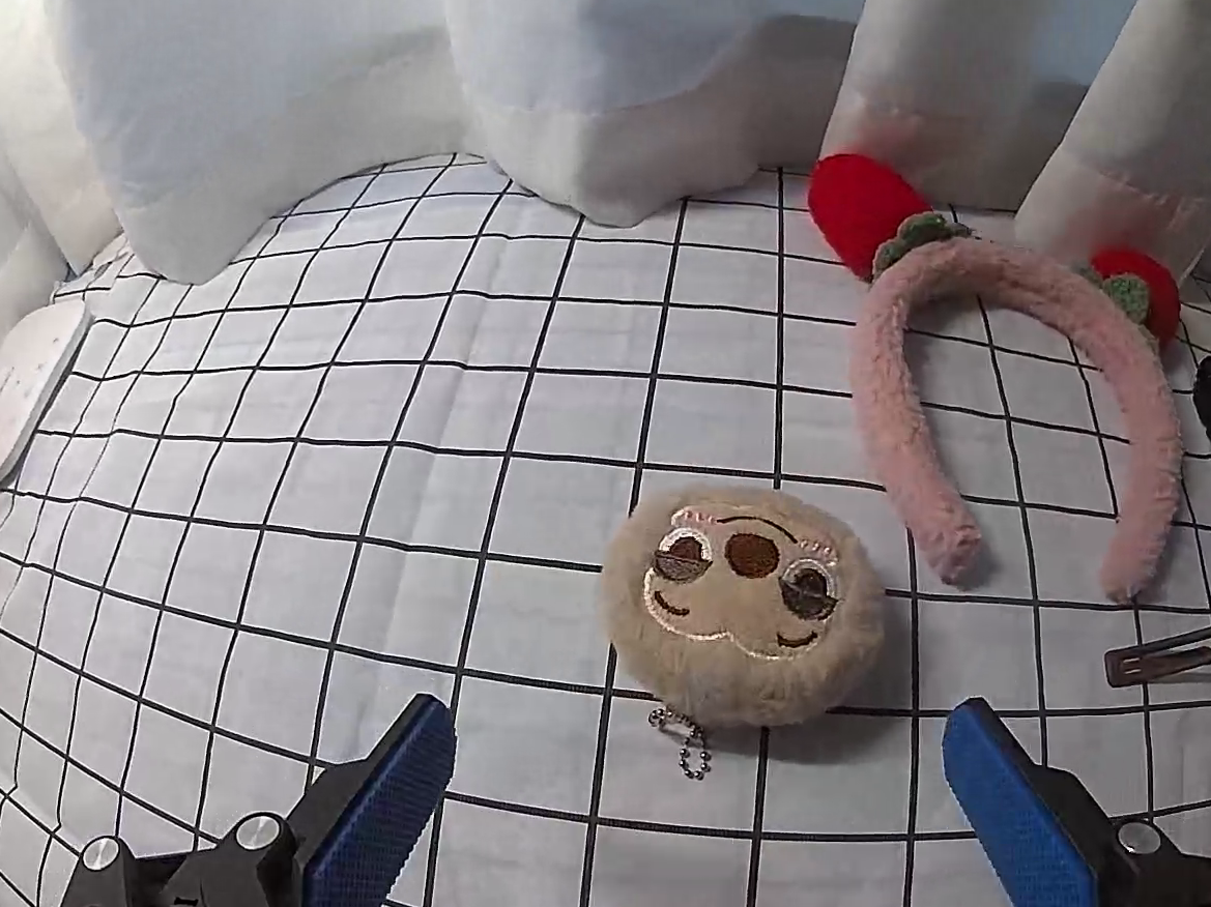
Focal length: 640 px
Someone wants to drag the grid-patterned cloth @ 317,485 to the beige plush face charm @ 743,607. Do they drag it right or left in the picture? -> right
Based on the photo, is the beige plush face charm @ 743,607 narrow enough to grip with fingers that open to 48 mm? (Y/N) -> N
